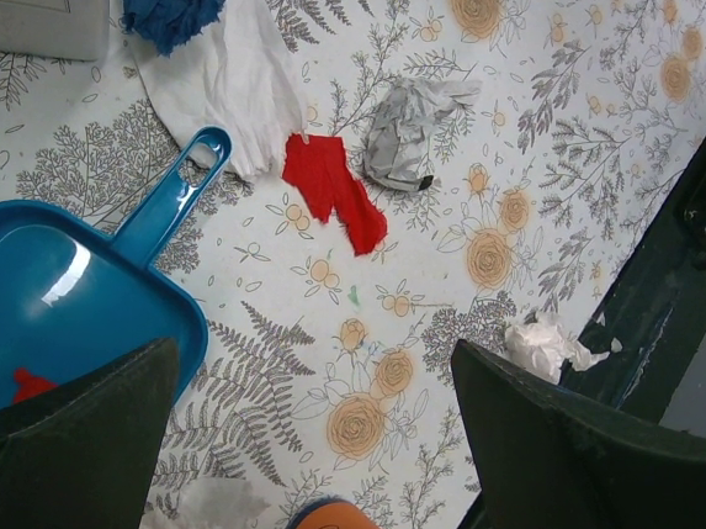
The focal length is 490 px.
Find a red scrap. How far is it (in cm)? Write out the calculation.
Pixel: (332, 190)
Edges: (299, 134), (365, 254)
Apparent size = √((365 - 299)² + (254 - 134)²) = 137 px
Real size ≈ 7.9 cm
Distance from the camera = focal length × real size / apparent size = 490 × 7.9 / 137 = 28.3 cm
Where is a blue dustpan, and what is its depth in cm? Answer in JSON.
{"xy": [46, 301], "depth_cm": 22.5}
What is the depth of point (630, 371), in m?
0.402
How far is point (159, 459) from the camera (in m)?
0.252
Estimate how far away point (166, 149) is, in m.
0.248
